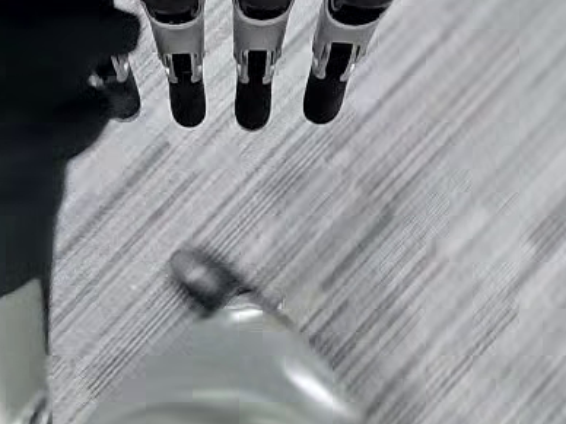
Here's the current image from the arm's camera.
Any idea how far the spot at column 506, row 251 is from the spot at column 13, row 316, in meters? approx. 0.619 m
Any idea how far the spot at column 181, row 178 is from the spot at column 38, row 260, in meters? approx. 0.584 m
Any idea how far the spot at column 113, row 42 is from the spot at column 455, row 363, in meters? approx. 0.596 m
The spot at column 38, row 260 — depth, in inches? approx. 2.8 in
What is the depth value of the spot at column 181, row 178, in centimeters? approx. 64.2 cm
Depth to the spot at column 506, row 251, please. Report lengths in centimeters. approx. 60.5 cm
